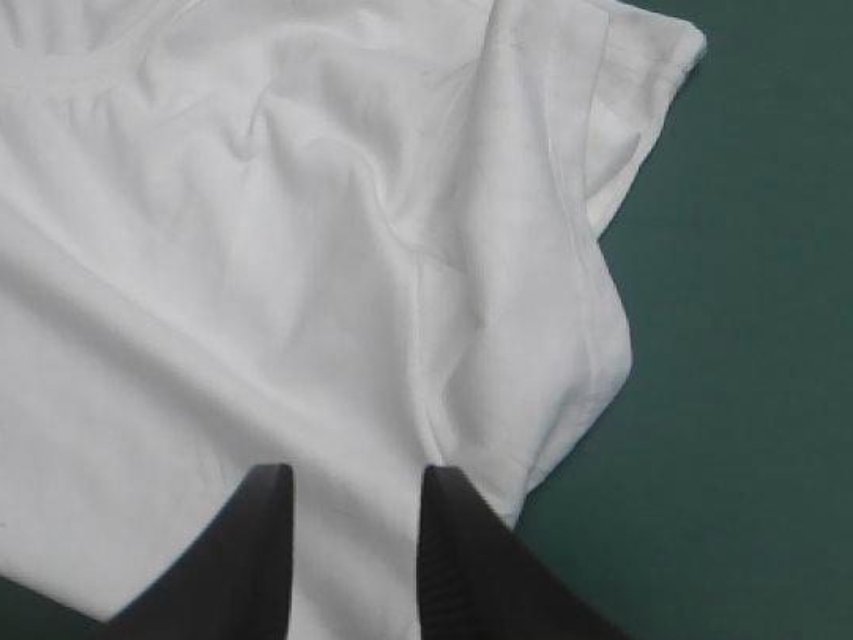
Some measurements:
Tell me whether the jaws would still fall short of the T-shirt @ column 238, row 212 once pushed 20 inches along their axis.

nope

Are you pointing at the T-shirt @ column 238, row 212 closely enough that the miss is under 1 inch?

nope

